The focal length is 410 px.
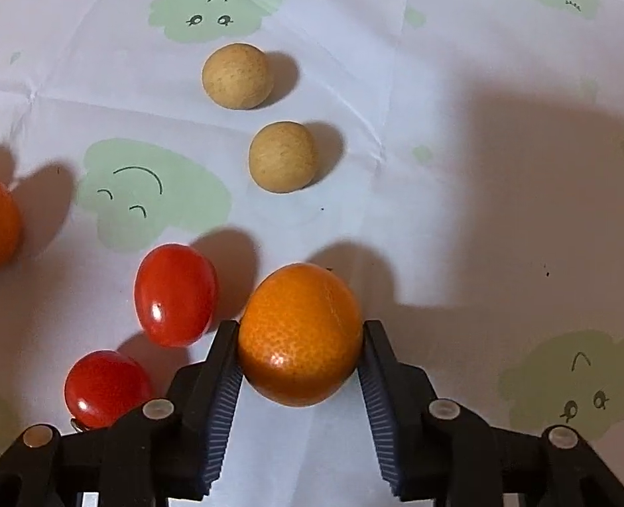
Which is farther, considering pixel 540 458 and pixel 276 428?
pixel 276 428

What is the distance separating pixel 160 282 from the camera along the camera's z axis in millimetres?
111

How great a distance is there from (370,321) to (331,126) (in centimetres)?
7.4

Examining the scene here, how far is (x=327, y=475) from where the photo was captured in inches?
4.51

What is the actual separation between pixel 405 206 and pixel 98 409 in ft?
0.391

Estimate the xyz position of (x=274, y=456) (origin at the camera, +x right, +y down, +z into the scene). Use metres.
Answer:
(-0.011, 0.064, 0.117)

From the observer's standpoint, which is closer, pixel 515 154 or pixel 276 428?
pixel 276 428

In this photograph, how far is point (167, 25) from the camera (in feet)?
0.538

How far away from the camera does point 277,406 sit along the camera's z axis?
121 mm

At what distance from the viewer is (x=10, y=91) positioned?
0.157 m

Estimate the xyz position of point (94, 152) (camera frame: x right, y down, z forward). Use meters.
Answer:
(-0.090, -0.040, 0.147)

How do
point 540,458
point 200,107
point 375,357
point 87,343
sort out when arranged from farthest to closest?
point 200,107
point 87,343
point 375,357
point 540,458

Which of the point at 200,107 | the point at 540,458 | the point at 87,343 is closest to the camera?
the point at 540,458

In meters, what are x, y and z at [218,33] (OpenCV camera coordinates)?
(-0.042, -0.099, 0.161)

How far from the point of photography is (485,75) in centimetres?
15.1

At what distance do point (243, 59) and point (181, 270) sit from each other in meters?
0.078

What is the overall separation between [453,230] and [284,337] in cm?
7.1

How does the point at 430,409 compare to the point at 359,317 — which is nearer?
the point at 430,409

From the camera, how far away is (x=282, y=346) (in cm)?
10.1

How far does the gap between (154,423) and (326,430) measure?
61 mm

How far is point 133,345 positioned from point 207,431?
66 mm

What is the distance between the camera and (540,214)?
135mm

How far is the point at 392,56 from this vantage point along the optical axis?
15.4 centimetres
